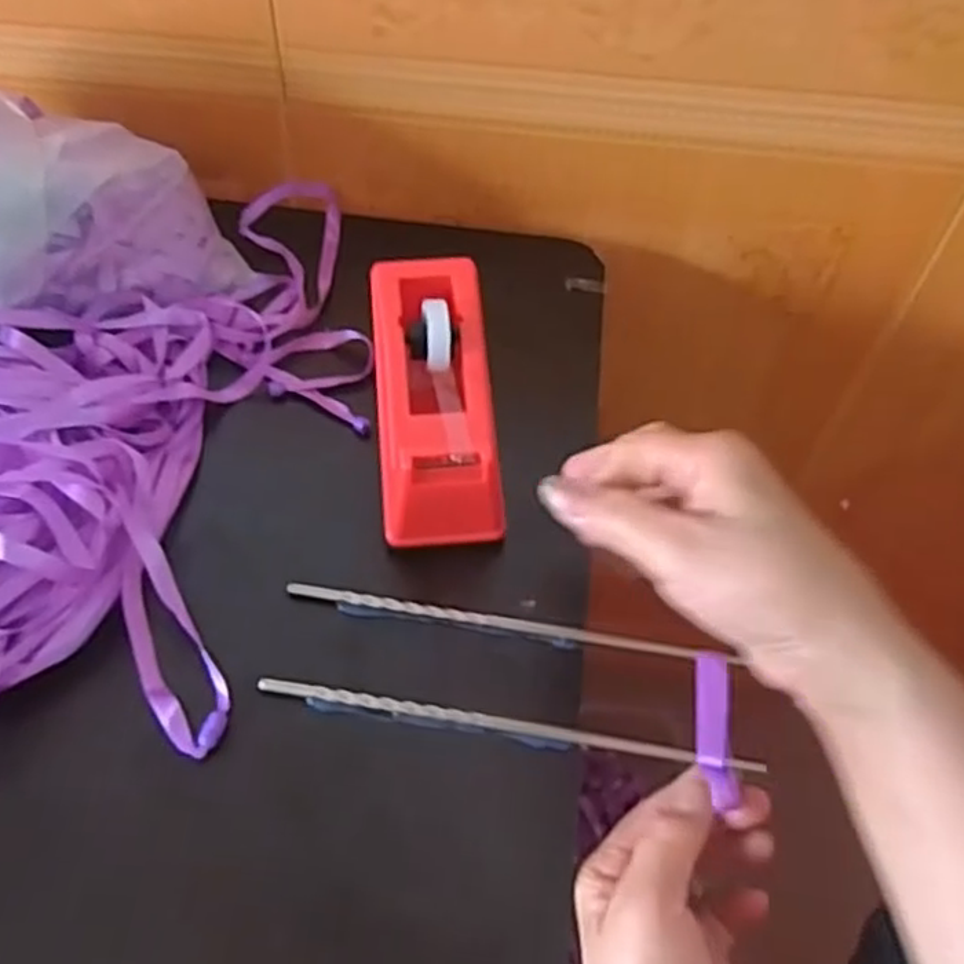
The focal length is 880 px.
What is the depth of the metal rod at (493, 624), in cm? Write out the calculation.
Edge pixels: (284, 591), (696, 658)
Actual span ≈ 19.9 cm
Span in pixels = √((696 − 284)² + (658 − 591)²) = 417 px
Depth = focal length × actual span ÷ span in pixels = 880 × 19.9 ÷ 417 = 42.0 cm
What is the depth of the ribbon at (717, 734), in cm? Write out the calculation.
Edge pixels: (707, 653), (721, 815)
Actual span ≈ 7.2 cm
Span in pixels = √((721 − 707)² + (815 − 653)²) = 163 px
Depth = focal length × actual span ÷ span in pixels = 880 × 7.2 ÷ 163 = 38.9 cm
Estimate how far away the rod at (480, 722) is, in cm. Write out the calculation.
Edge pixels: (257, 686), (767, 770)
Actual span ≈ 23.0 cm
Span in pixels = √((767 − 257)² + (770 − 686)²) = 517 px
Depth = focal length × actual span ÷ span in pixels = 880 × 23.0 ÷ 517 = 39.1 cm
